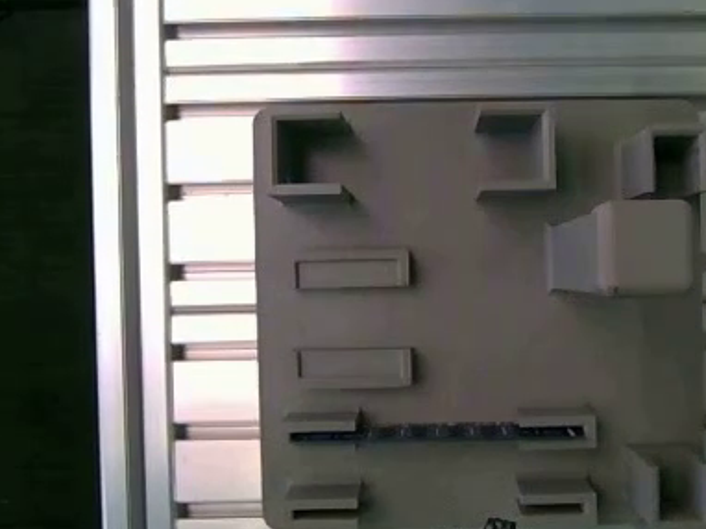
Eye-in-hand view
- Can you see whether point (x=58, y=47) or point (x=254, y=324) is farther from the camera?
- Point (x=58, y=47).
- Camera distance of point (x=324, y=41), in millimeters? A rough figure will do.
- 367 mm.
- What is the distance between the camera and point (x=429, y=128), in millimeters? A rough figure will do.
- 354 mm.
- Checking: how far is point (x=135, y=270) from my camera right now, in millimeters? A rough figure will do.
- 380 mm.
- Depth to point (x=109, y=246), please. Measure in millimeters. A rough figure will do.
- 376 mm.
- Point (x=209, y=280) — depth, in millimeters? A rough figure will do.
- 373 mm.
